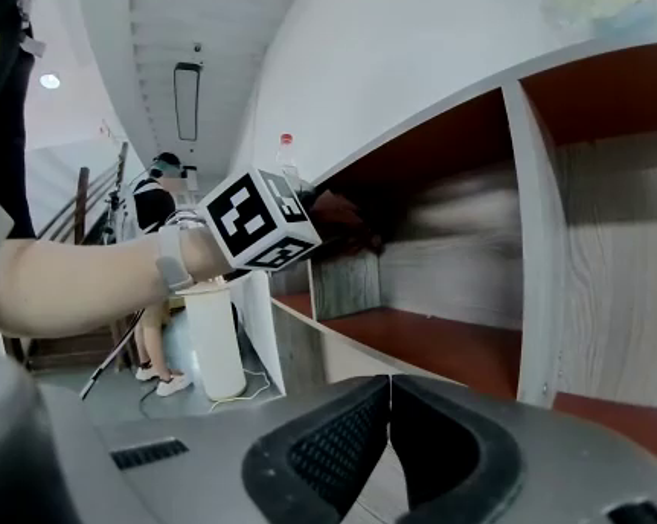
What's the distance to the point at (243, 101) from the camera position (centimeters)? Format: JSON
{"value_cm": 200.9}
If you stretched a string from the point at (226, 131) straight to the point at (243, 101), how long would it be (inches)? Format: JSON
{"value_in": 24.3}
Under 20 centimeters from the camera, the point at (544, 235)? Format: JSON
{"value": true}
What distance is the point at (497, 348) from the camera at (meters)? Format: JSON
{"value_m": 0.174}
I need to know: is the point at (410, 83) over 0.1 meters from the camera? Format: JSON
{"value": true}
